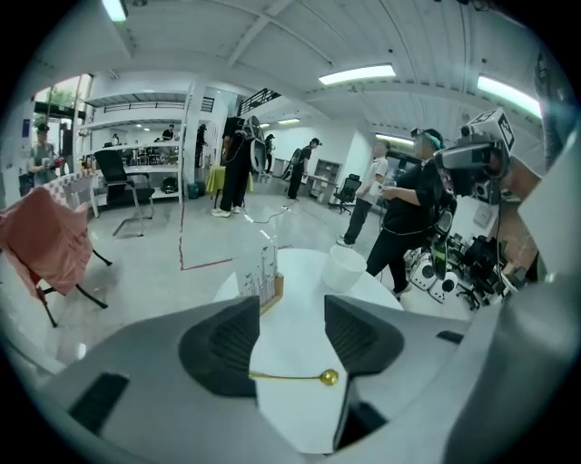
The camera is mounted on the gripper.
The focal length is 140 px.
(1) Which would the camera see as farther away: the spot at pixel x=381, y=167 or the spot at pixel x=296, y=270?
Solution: The spot at pixel x=381, y=167 is the farther one.
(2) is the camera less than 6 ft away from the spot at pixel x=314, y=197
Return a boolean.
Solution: False
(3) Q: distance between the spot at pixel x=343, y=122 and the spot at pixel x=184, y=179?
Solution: ~14.1 ft
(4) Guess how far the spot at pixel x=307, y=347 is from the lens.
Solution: Estimated at 0.6 ft.
